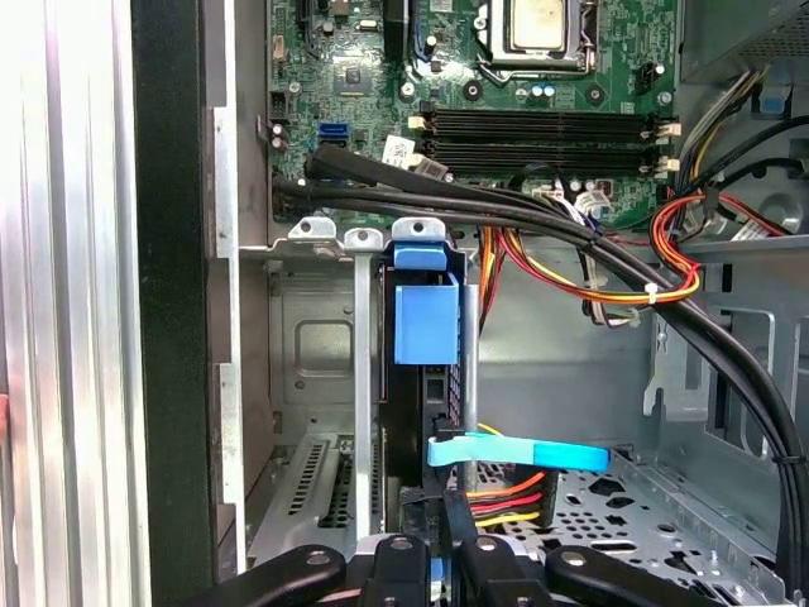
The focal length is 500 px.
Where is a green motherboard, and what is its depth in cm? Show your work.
Location: (330, 76)
Endpoints: (269, 87), (673, 87)
Apparent size = 673 - 269 = 404 px
Physical size ~ 24.5 cm
Depth = focal length * physical size / apparent size = 500 * 24.5 / 404 = 30.3 cm
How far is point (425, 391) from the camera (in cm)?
17.1
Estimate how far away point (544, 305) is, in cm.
32.8
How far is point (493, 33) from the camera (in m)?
0.29
